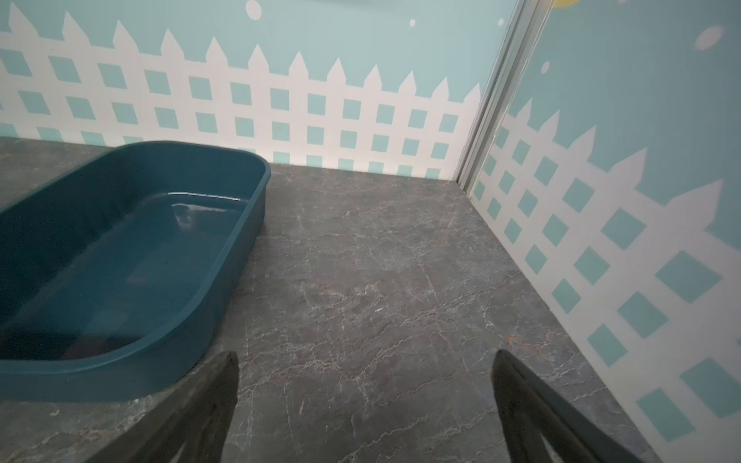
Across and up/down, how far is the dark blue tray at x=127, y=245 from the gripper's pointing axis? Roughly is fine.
Move the gripper 23 cm left and 5 cm down.
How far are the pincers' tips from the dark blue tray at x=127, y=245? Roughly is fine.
29 cm away.
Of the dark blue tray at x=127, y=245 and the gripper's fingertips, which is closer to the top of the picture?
The dark blue tray at x=127, y=245 is nearer the top of the picture than the gripper's fingertips.
